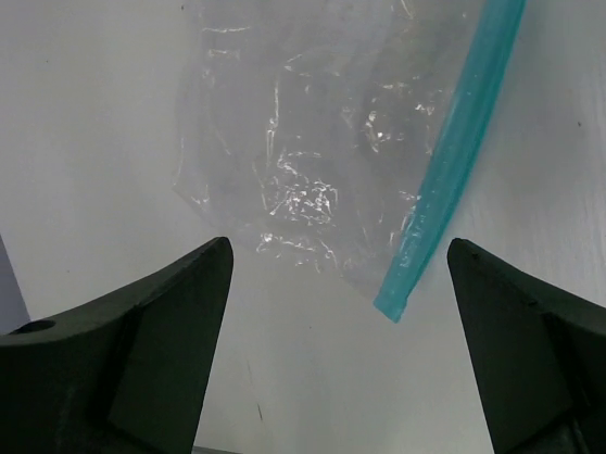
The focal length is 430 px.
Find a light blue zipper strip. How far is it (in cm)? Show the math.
Location: (479, 85)
Endpoints: (446, 118), (483, 132)
Span in pixels = sqrt((483 - 446)**2 + (132 - 118)**2) = 40 px
True span ~ 2.0 cm
Distance from the camera = focal length * true span / span in pixels = 430 * 2.0 / 40 = 21.5 cm
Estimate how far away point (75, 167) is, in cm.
35.7
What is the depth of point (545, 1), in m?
0.193
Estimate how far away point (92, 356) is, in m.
0.069
